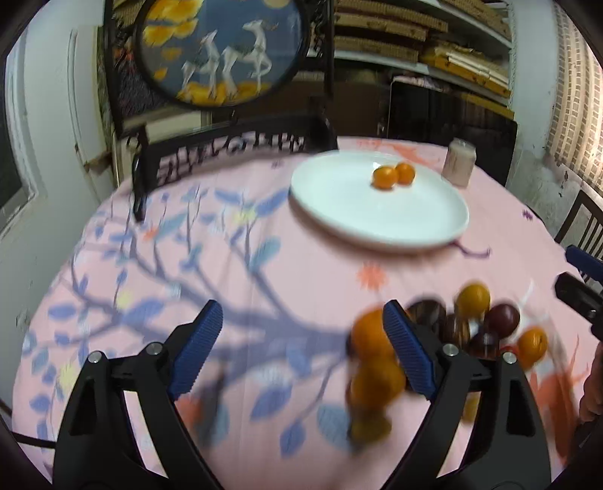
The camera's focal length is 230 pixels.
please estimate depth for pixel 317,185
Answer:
The estimated depth of pixel 317,185 from the camera is 34.0 cm.
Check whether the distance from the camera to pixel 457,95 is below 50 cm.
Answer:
no
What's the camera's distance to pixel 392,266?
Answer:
From where the picture was taken, pixel 392,266 is about 23.0 cm away.
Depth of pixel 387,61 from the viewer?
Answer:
The camera's distance to pixel 387,61 comes out to 86.0 cm.
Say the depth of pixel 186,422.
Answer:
In camera coordinates, pixel 186,422 has a depth of 11.0 cm.
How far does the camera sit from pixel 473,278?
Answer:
Pixel 473,278 appears at a camera distance of 21.4 cm.
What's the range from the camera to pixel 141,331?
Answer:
Seen from the camera, pixel 141,331 lies at a depth of 16.3 cm.
